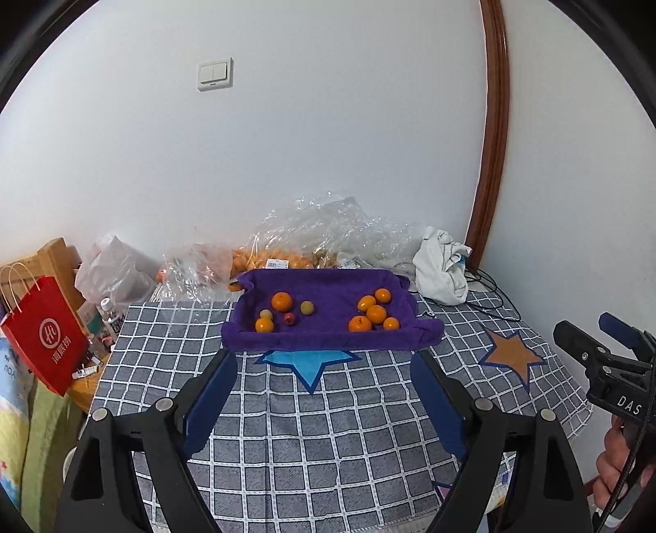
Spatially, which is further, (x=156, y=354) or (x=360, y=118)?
(x=360, y=118)

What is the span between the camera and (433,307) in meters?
0.539

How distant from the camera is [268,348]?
0.418m

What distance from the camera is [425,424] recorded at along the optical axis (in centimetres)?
30.5

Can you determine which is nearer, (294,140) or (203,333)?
(203,333)

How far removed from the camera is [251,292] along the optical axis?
0.493 m

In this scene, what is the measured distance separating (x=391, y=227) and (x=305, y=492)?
61.4 cm

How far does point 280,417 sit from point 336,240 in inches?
18.11

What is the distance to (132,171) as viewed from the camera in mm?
502

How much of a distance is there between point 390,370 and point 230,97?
2.280ft

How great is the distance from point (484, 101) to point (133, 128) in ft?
3.379

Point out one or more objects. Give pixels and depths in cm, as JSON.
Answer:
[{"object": "purple tray", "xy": [328, 342], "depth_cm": 42.3}]

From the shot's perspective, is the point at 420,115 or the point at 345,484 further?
the point at 420,115

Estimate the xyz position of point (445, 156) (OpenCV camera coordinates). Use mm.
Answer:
(356, -380, 614)

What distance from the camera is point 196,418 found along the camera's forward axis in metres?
0.068

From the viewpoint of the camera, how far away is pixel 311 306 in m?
0.499

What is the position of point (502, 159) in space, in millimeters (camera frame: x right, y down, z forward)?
(551, -386, 563)

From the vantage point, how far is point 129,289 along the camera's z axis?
548 mm
